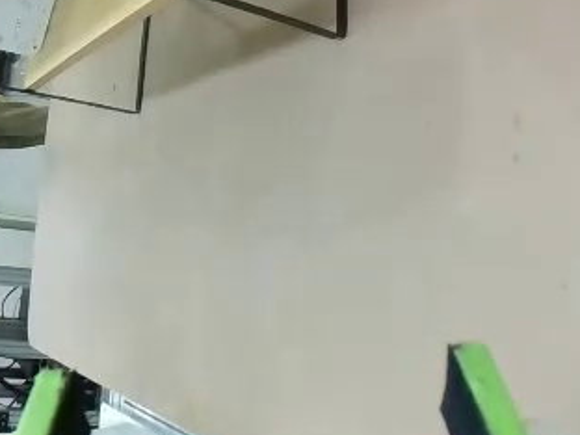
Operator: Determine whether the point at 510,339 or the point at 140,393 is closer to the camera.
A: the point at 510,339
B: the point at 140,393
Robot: A: the point at 510,339
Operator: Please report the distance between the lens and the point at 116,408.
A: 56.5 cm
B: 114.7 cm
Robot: B: 114.7 cm
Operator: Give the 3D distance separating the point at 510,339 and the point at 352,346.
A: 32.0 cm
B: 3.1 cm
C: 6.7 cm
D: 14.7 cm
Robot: D: 14.7 cm
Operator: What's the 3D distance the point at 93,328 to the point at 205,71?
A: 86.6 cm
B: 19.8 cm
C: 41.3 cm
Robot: C: 41.3 cm
